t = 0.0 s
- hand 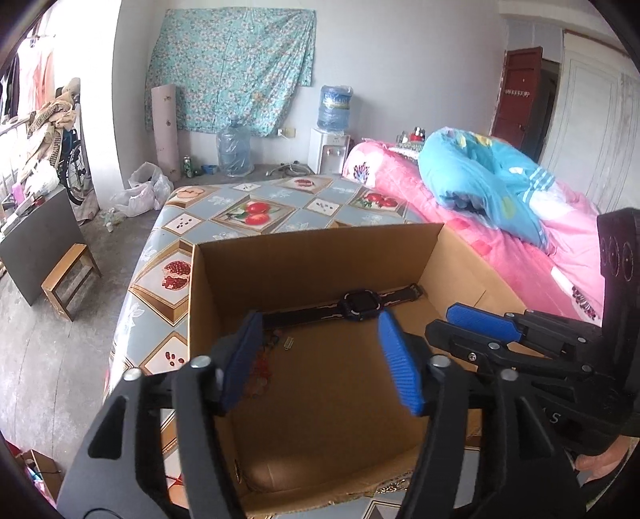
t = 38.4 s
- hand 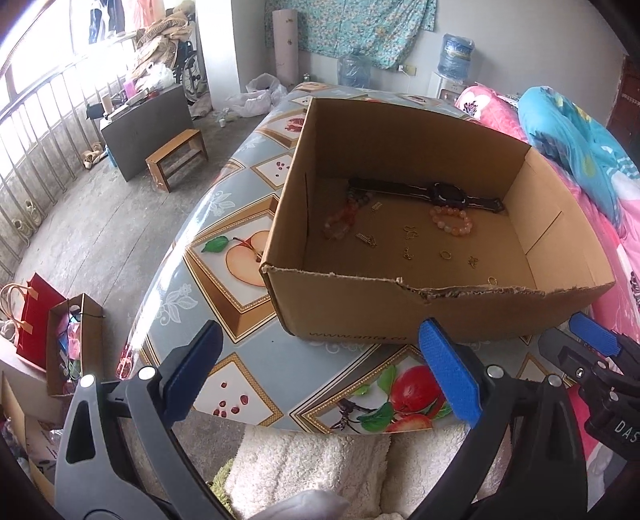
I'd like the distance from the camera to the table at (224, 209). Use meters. 0.280
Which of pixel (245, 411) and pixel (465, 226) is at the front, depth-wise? pixel (245, 411)
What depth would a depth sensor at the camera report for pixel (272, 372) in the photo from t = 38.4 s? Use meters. 0.180
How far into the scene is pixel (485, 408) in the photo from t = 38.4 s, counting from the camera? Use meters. 0.049
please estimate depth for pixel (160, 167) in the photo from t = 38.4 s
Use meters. 0.900
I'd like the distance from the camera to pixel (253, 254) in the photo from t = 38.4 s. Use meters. 0.245
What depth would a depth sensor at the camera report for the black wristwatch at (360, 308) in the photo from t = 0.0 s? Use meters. 0.300
